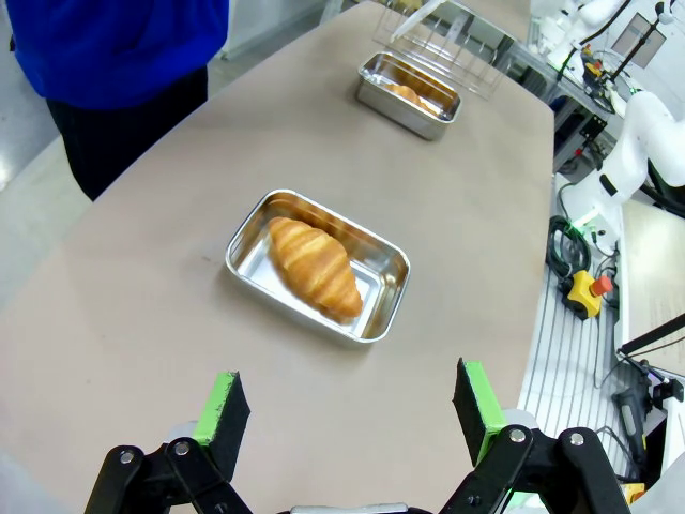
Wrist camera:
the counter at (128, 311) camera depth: 36.9 centimeters
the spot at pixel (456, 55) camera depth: 86.1 centimeters
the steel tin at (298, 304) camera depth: 42.9 centimeters
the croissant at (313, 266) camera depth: 41.5 centimeters
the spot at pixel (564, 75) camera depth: 154.3 centimeters
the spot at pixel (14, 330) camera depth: 31.2 centimeters
